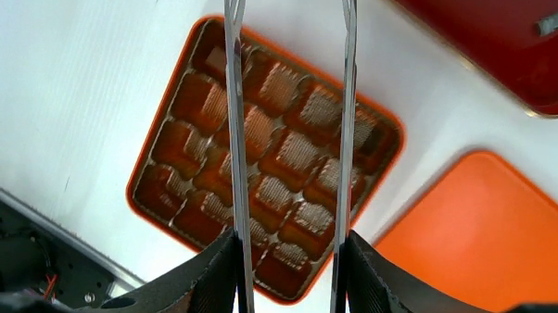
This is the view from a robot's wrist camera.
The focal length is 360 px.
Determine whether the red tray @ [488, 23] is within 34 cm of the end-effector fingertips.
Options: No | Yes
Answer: Yes
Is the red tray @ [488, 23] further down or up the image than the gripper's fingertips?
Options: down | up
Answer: up
